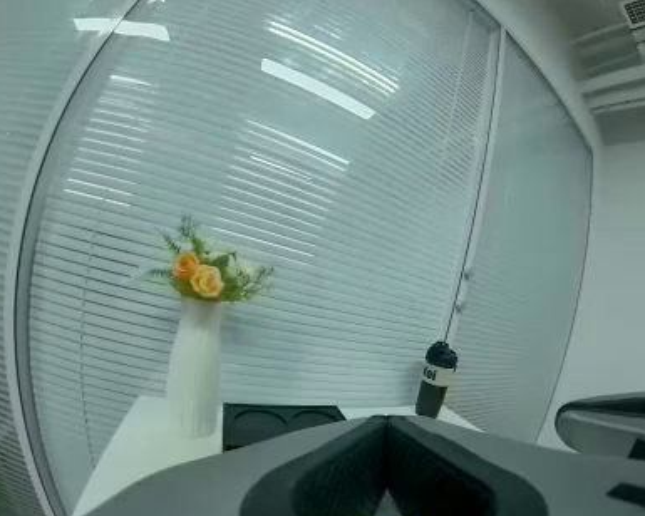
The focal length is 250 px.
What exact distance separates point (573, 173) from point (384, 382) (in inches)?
60.79

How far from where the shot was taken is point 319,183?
574 mm

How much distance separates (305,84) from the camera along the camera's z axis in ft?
1.847

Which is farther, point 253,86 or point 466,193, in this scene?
point 466,193

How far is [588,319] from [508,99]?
1.263 meters

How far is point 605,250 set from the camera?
932 mm

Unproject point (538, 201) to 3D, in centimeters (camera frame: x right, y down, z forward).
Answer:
(89.9, -27.6, 83.1)

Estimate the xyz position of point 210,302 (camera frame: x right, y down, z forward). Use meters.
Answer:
(-0.172, 0.064, 0.380)

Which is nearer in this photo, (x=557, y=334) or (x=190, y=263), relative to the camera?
(x=190, y=263)

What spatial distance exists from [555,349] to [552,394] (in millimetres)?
306

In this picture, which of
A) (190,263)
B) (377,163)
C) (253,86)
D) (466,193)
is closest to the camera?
(190,263)

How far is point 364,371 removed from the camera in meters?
0.599

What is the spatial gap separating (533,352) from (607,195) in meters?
1.283

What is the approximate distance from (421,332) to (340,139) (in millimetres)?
551

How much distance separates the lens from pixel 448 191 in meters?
0.681

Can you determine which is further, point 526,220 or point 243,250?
point 526,220

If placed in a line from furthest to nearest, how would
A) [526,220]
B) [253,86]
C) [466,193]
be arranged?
[526,220], [466,193], [253,86]

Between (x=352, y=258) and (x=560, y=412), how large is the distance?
1.686 ft

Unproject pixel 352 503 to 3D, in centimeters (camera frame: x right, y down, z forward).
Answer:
(0.5, 8.1, 6.1)

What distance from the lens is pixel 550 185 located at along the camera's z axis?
0.871 m

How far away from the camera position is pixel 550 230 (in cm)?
86.0

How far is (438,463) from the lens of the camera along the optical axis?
2.13 inches

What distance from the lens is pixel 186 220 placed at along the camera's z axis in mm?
414
